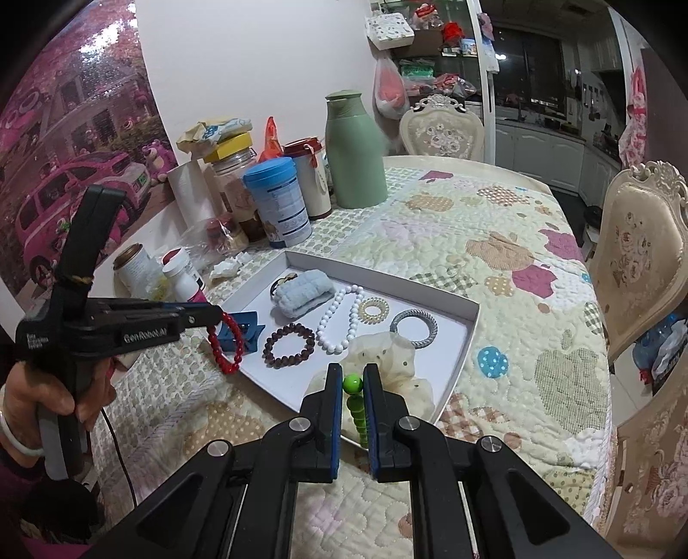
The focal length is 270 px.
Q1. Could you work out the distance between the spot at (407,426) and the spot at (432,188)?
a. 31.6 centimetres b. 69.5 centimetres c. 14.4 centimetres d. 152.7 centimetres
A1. b

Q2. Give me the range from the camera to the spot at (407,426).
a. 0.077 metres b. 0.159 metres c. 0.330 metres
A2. a

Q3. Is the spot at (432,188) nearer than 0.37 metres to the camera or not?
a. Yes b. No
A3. b

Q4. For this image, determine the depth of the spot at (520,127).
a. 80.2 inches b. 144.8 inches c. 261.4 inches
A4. a

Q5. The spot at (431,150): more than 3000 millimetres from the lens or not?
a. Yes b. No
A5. b

